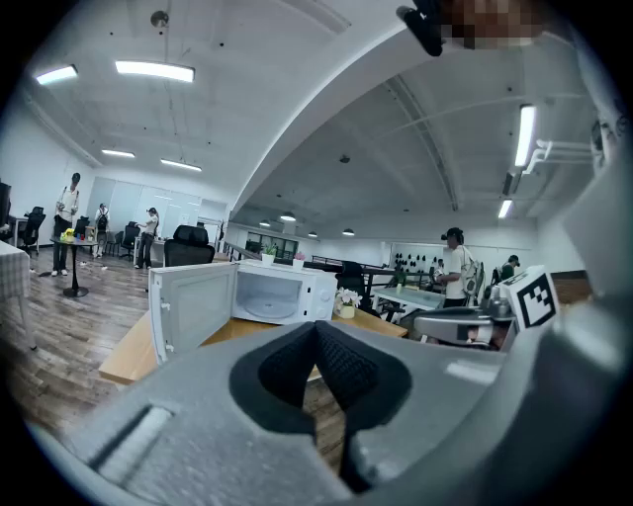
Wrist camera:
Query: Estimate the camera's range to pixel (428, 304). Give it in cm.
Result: 127.8
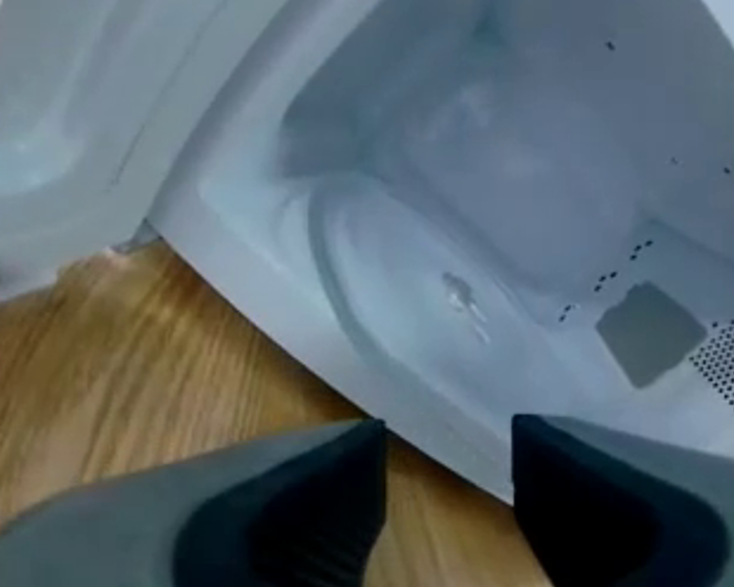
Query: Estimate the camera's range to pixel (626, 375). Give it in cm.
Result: 23.0
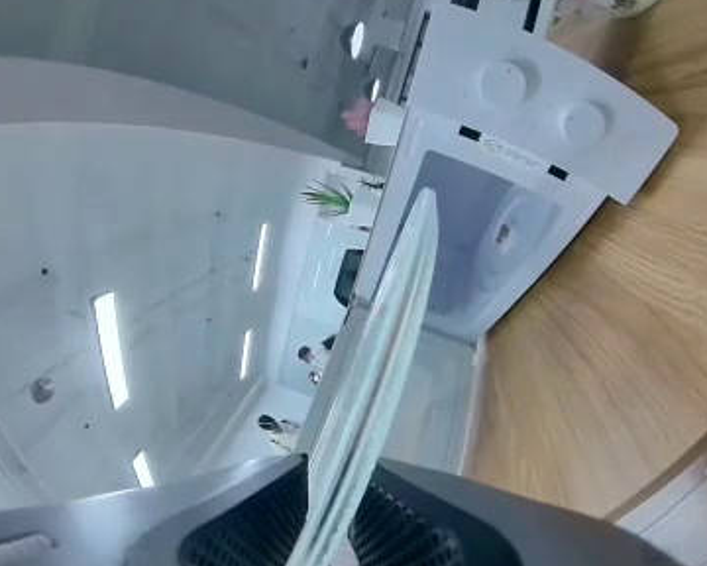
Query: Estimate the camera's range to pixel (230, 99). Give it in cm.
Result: 296.3
